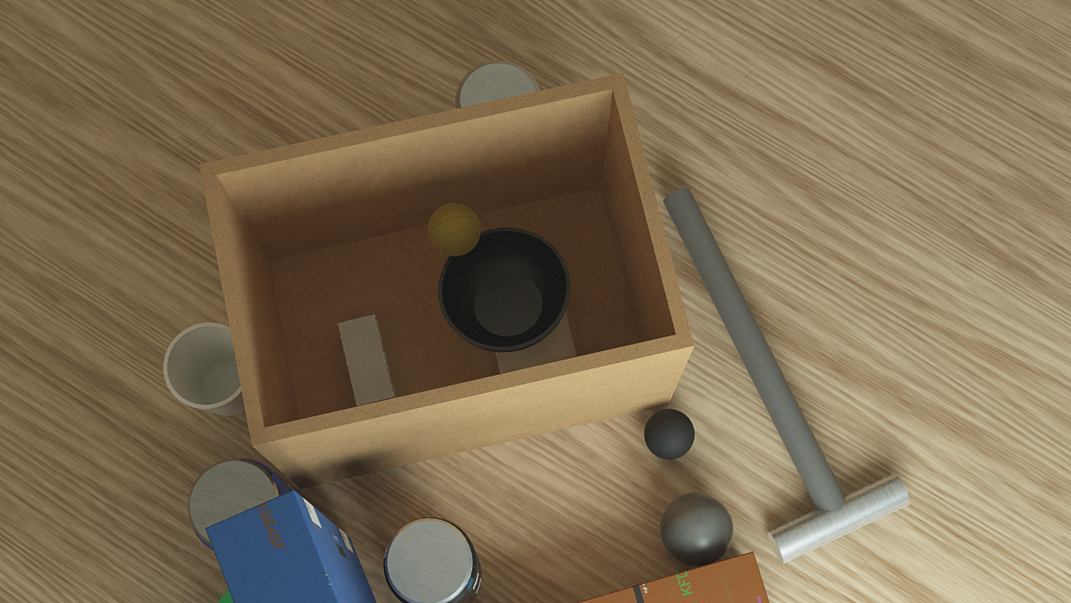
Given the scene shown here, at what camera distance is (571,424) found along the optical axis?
4.076ft

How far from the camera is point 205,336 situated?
1.21 meters

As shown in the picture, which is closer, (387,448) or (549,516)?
(387,448)

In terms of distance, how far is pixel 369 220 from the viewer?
4.090 ft

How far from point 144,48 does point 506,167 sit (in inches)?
14.06

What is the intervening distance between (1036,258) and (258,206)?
0.63 meters

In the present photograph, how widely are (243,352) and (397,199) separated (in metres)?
0.22

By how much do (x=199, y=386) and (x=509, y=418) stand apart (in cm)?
26.9

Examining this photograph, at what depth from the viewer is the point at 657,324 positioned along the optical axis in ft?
3.72

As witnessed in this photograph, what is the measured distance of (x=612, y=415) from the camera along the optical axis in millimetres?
1245

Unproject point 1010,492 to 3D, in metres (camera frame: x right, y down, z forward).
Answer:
(0.376, 0.151, 1.243)

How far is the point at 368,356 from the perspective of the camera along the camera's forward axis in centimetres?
123.2

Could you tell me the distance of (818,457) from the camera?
1.23 m

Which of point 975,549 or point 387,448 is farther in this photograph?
point 975,549

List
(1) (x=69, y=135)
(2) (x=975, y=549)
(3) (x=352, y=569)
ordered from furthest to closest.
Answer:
(1) (x=69, y=135) > (2) (x=975, y=549) > (3) (x=352, y=569)

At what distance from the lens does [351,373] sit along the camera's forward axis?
1.23 m

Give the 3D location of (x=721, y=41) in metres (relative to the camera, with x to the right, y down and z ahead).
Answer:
(0.158, -0.221, 1.337)
